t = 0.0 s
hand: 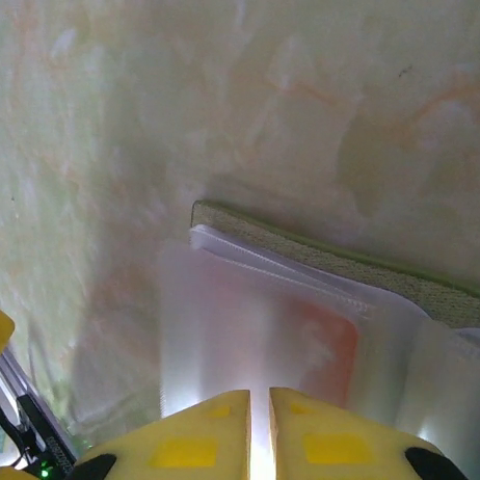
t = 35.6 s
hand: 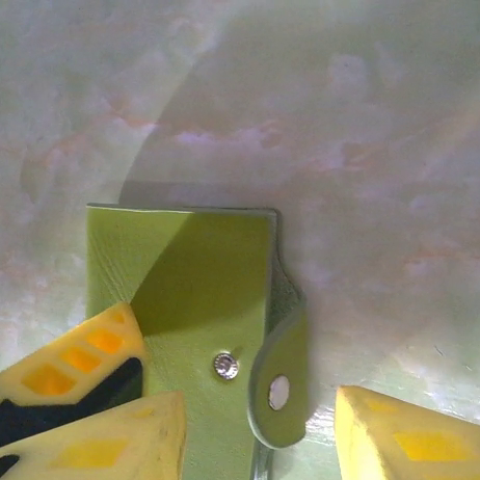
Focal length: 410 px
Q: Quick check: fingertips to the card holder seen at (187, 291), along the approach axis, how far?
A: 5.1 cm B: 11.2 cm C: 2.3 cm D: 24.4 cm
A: A
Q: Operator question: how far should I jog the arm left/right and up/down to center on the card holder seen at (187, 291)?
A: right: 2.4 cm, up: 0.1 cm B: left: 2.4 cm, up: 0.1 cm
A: B
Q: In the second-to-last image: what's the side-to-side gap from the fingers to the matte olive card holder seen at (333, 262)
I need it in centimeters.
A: right: 1.7 cm
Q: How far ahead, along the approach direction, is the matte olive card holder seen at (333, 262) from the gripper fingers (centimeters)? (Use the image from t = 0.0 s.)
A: 1.6 cm
